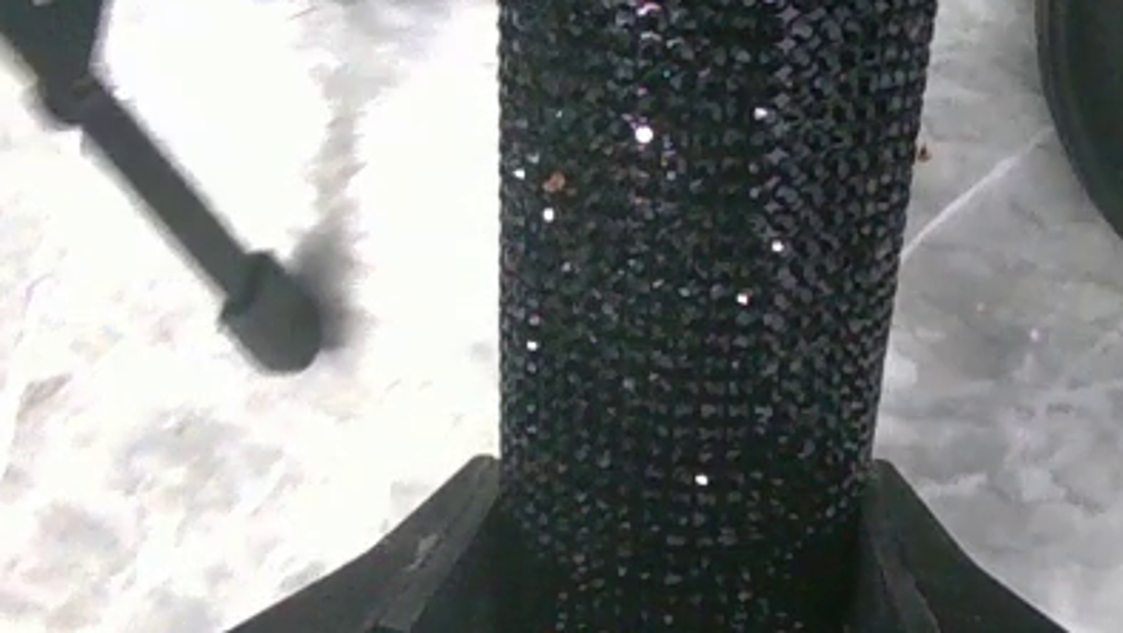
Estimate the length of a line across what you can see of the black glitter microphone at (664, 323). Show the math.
Real size: about 3.5 cm
Endpoints: (504, 322), (888, 326)
Apparent size = sqrt((888 - 504)^2 + (326 - 322)^2) = 384 px
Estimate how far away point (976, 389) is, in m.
0.215
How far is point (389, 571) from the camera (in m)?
0.102
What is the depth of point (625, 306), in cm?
10.4
